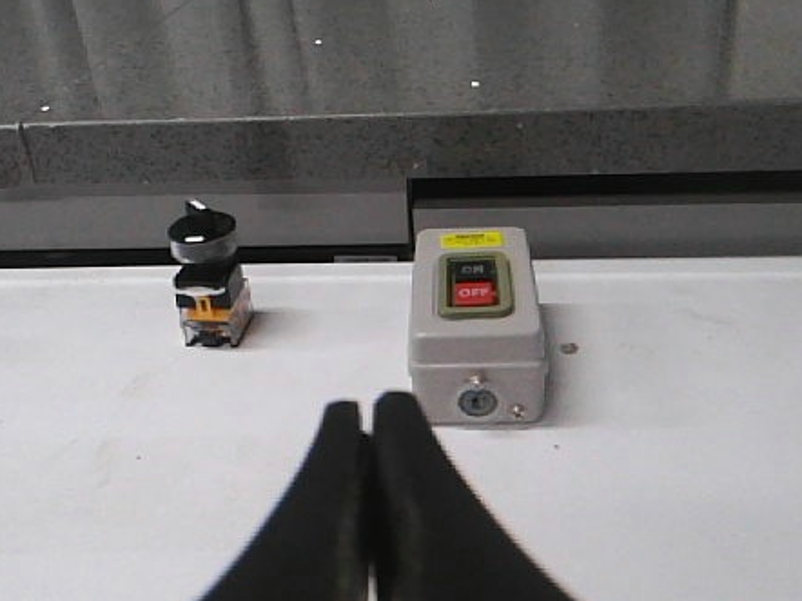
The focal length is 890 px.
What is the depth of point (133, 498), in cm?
37.1
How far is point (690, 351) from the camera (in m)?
0.434
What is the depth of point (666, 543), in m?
0.329
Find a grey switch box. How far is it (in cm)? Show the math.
Pixel: (474, 315)
Edges: (410, 325), (541, 325)
Apparent size = 541 − 410 = 131 px
Actual size ≈ 5.5 cm
Distance from the camera = focal length × actual size ÷ apparent size = 890 × 5.5 ÷ 131 = 37.4 cm
